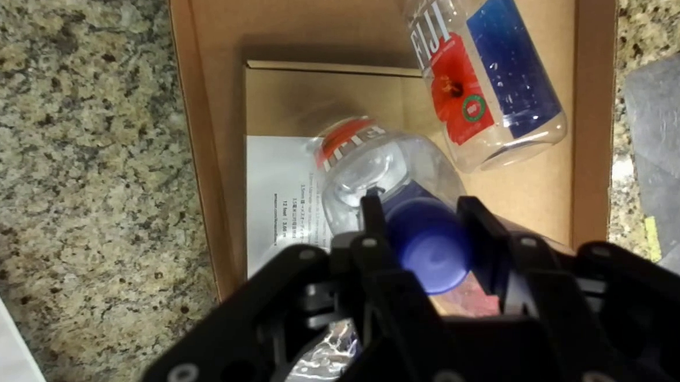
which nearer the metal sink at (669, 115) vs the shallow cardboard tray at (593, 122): the shallow cardboard tray
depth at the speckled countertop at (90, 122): 317 mm
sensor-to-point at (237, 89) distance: 323 mm
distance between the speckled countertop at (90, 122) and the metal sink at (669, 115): 684 mm
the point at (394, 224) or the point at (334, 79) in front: the point at (394, 224)
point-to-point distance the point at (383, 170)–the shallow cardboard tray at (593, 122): 250 mm
